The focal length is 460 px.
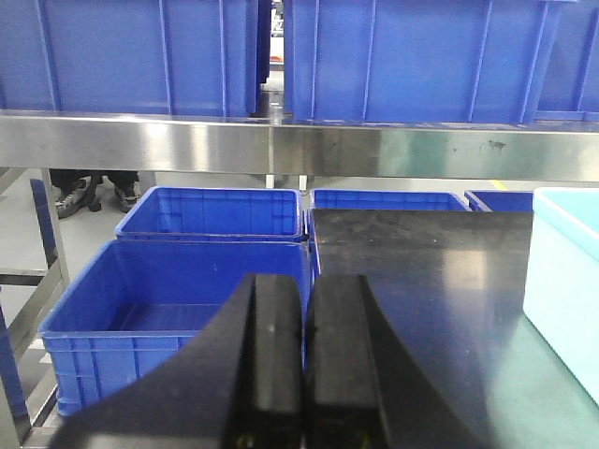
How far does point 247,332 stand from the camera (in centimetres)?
9.1

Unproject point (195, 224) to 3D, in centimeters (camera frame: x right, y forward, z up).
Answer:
(-28.6, 140.0, -6.4)

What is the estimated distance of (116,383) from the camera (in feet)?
2.665

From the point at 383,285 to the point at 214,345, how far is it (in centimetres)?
37.4

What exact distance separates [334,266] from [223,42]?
11.32 inches

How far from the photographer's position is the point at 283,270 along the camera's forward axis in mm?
1108

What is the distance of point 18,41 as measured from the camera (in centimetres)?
54.0

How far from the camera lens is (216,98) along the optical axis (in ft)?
1.844

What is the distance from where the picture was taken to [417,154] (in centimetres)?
52.7

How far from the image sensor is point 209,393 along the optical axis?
0.067m

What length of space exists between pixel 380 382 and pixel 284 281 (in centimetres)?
4.3

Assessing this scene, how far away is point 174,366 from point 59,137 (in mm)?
512

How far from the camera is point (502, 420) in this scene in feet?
0.966

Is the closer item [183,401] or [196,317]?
[183,401]

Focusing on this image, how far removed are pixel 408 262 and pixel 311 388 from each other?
425 millimetres

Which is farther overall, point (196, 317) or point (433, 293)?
point (196, 317)

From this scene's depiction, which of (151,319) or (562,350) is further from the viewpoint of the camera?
(151,319)

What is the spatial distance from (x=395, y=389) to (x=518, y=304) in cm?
38.7

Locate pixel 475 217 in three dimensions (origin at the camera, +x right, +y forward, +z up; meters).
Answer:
(0.248, 0.616, -0.018)

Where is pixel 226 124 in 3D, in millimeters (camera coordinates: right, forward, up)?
(-71, 517, 88)

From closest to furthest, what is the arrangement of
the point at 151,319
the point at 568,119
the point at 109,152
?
1. the point at 109,152
2. the point at 568,119
3. the point at 151,319

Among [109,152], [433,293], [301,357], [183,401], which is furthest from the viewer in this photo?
[109,152]

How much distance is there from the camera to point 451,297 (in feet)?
1.380
